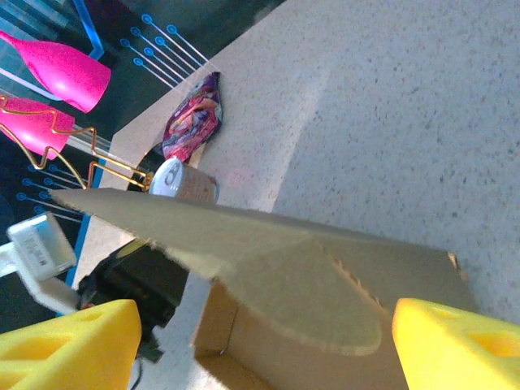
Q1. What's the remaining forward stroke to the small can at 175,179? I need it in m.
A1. Approx. 0.309 m.

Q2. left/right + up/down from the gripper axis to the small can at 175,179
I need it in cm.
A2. Left 11.2 cm and down 8.7 cm.

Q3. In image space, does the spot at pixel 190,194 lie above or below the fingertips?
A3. Above.

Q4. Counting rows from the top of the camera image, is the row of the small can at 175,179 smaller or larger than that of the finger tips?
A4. Smaller.

